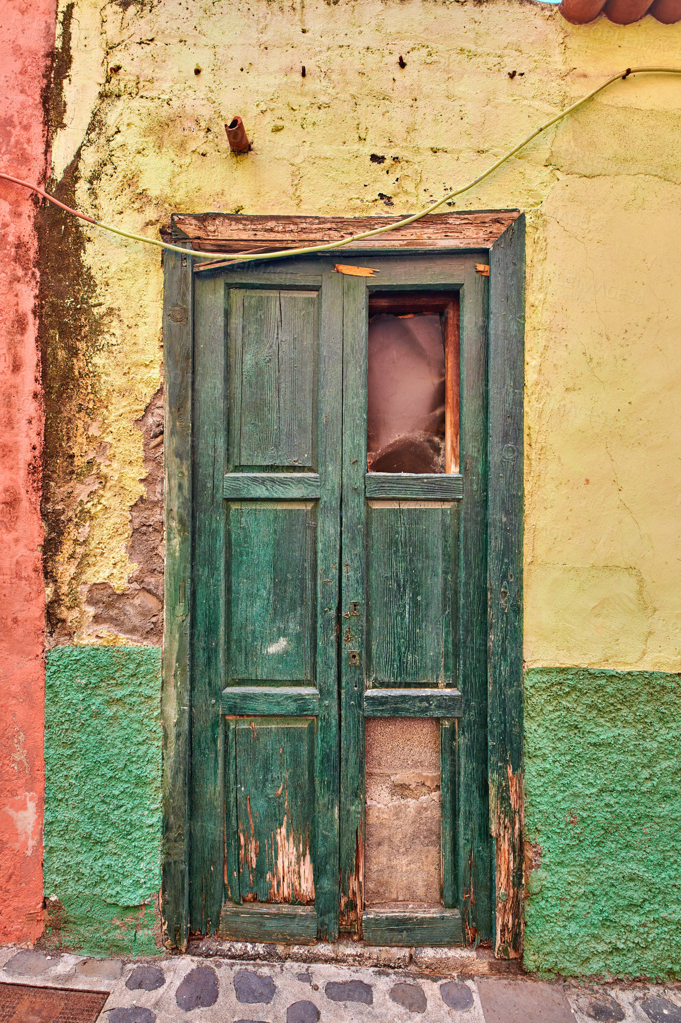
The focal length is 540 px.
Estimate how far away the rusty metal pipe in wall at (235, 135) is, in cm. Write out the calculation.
Endpoints: (233, 117), (246, 152)
Real size ≈ 13.0 cm
Apparent size = √((246 - 233)² + (152 - 117)²) = 37 px
Depth = focal length × real size / apparent size = 540 × 13.0 / 37 = 189.7 cm
